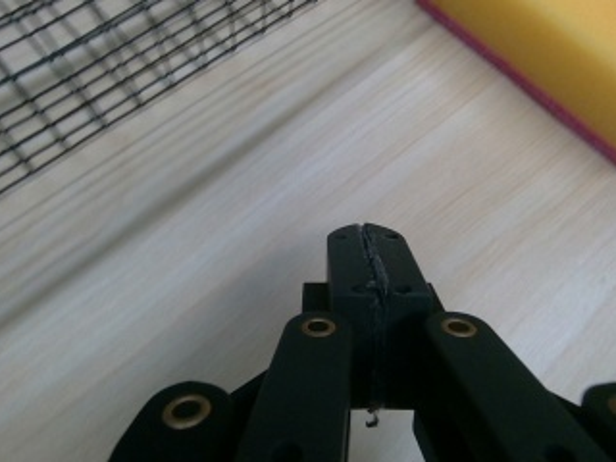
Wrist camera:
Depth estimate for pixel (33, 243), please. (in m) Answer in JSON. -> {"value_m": 0.13}
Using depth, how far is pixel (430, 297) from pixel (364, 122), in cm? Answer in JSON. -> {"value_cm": 9}
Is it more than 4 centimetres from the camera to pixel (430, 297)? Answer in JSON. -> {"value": true}
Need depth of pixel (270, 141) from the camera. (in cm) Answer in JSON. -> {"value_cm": 15}
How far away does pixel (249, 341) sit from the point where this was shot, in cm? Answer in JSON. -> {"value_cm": 13}
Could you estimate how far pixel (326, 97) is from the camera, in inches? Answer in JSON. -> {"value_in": 6}
